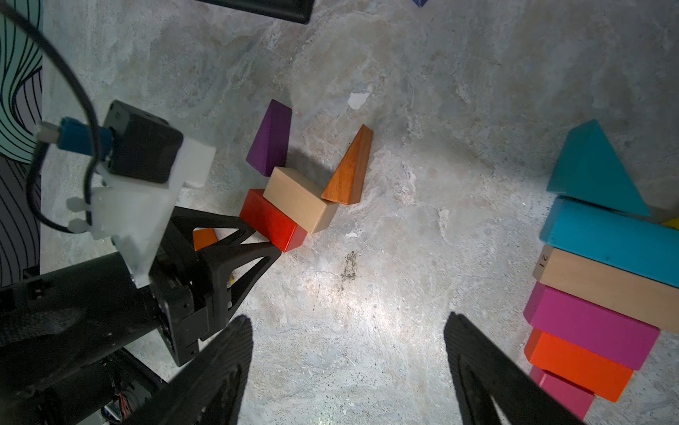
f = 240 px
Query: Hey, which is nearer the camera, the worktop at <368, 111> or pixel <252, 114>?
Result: the worktop at <368, 111>
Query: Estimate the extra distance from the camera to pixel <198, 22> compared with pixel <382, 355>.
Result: approx. 2.0 inches
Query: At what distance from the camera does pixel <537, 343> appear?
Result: approx. 6.4 inches
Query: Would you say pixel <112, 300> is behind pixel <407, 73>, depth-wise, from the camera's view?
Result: no
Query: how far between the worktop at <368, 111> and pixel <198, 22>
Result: approx. 8.8 inches
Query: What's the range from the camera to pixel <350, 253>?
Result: approx. 8.6 inches
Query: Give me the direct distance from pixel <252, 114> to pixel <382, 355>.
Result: approx. 9.9 inches
